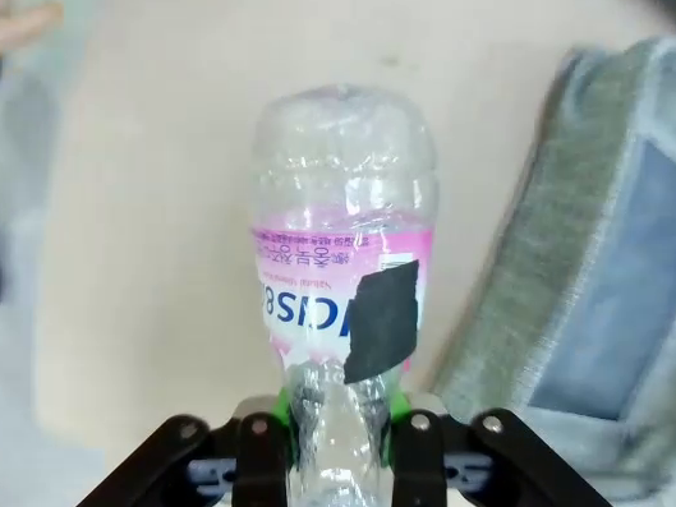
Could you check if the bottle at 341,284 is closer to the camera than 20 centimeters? yes
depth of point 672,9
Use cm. 24 centimeters
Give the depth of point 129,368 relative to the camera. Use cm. 29 centimeters
